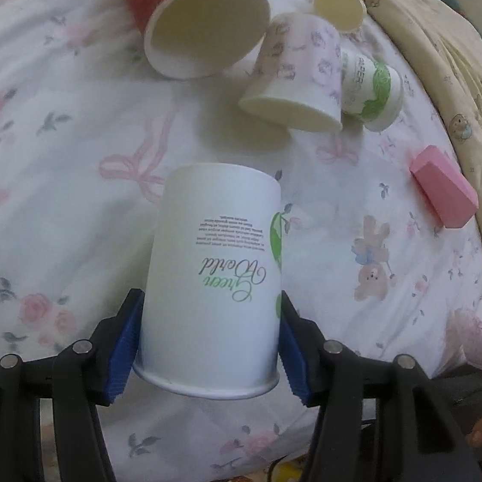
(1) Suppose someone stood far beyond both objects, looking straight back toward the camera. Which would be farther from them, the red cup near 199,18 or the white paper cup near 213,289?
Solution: the white paper cup
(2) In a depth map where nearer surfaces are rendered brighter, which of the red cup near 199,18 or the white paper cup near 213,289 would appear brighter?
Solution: the white paper cup
